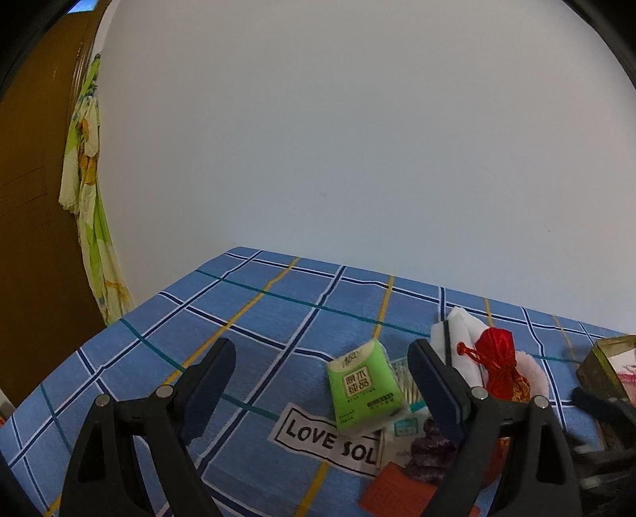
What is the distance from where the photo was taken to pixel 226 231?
470mm

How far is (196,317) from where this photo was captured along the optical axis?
0.884ft

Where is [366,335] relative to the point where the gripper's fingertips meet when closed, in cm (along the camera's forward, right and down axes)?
(13.0, 5.1, 3.4)

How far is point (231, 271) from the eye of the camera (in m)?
0.375

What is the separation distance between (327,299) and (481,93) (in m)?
0.367

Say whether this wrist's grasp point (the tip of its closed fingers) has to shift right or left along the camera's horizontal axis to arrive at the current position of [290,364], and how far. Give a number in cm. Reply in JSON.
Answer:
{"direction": "left", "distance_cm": 2.8}

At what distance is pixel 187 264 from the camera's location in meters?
0.568

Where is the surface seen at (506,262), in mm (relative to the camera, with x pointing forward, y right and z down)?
(295, 284, -15)

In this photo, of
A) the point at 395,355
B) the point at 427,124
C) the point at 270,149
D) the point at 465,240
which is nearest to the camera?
the point at 395,355

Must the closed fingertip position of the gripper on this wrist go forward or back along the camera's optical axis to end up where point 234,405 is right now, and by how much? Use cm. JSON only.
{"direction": "forward", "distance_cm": 4.1}

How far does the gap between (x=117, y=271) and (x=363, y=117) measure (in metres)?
1.098

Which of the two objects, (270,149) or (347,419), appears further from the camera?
(270,149)

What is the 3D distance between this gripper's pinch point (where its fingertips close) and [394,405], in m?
0.071

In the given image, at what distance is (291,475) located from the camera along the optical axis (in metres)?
0.123

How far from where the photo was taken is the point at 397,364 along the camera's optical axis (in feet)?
0.640

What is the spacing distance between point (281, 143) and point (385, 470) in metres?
0.425

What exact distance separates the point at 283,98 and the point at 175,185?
33.4cm

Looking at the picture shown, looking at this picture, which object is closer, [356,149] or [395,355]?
[395,355]

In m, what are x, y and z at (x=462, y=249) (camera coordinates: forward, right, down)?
(0.318, 0.211, -0.034)

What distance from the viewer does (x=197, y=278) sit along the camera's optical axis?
0.350 metres

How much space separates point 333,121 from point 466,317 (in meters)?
0.321

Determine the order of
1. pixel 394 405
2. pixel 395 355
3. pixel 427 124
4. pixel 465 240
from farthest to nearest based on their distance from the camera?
pixel 465 240 > pixel 427 124 > pixel 395 355 > pixel 394 405

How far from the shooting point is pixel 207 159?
1.372 feet

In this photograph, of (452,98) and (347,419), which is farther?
(452,98)

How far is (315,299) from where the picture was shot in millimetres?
320

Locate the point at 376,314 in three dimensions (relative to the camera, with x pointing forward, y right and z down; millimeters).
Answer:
(293, 69, 52)

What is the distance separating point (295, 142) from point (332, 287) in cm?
23.3
